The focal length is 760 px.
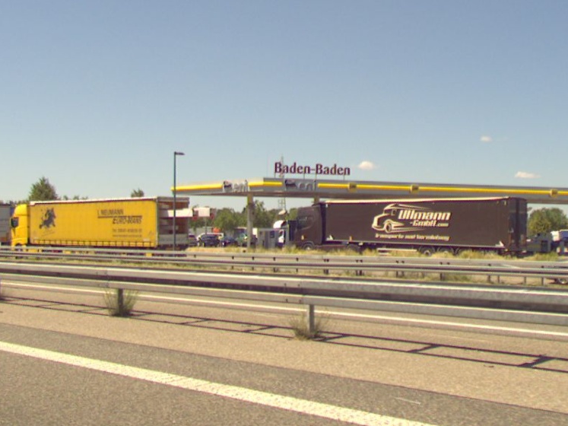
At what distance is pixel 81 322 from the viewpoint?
11.5 metres

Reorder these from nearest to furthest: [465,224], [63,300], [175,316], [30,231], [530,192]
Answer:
[175,316] < [63,300] < [465,224] < [30,231] < [530,192]

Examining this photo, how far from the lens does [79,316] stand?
12.3m

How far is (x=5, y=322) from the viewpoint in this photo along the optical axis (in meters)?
11.3

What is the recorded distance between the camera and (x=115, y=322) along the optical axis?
11.4 meters

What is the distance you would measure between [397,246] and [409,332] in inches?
1522

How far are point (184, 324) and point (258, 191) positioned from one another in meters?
46.6

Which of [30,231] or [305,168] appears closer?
[30,231]

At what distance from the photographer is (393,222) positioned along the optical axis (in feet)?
162

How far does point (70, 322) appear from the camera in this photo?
37.7ft

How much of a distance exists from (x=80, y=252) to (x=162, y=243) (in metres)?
4.83

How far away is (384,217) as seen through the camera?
49.8 meters

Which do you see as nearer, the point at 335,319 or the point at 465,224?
the point at 335,319

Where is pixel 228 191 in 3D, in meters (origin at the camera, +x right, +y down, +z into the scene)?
(-4.41, -1.64, 60.07)

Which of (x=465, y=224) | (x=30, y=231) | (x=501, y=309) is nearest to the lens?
(x=501, y=309)

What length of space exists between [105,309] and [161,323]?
248 centimetres

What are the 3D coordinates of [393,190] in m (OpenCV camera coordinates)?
(8.83, -1.74, 61.18)

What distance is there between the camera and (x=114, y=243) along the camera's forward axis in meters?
47.0

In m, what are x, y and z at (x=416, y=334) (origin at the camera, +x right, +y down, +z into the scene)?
(1.77, 1.58, 10.17)

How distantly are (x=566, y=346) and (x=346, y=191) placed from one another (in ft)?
167

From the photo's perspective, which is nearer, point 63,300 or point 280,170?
point 63,300

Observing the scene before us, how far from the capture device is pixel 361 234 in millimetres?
50679

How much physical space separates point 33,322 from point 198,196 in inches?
2011
